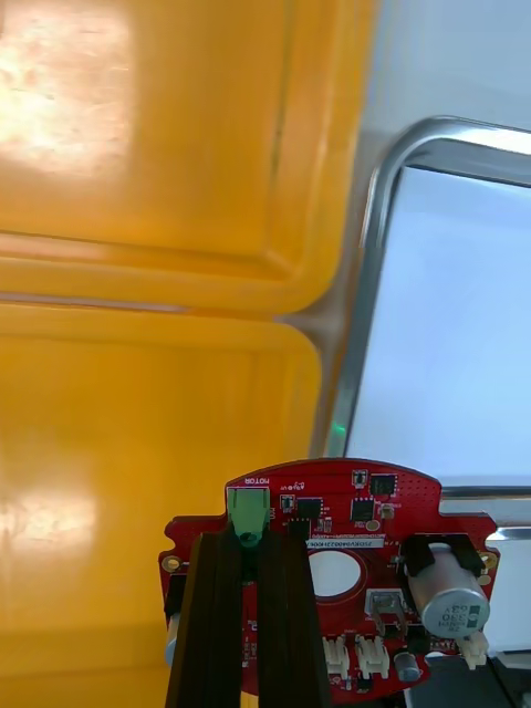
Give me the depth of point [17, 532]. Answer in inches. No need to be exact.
Around 11 in
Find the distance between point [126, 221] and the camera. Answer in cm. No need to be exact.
Around 23 cm
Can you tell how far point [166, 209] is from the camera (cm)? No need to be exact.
Around 24 cm
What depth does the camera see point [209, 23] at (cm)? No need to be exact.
Around 21 cm
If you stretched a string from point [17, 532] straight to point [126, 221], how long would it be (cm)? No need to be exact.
Around 21 cm
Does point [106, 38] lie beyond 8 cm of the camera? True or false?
True
